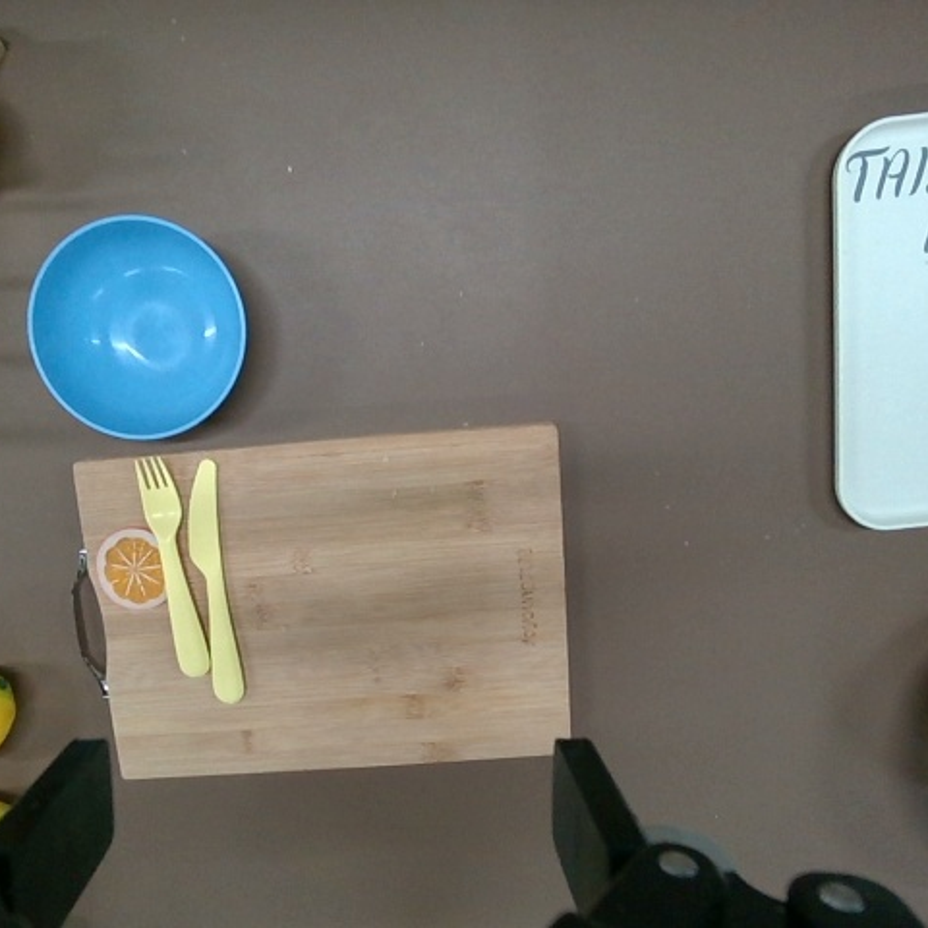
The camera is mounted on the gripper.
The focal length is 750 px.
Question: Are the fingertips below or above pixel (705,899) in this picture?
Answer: above

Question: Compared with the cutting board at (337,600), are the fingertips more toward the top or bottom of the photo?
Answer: bottom

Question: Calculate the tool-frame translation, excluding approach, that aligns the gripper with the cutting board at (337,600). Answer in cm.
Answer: 2.1 to the left, 5.7 down

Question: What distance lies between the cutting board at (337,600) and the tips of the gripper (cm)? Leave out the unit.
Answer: 35.7

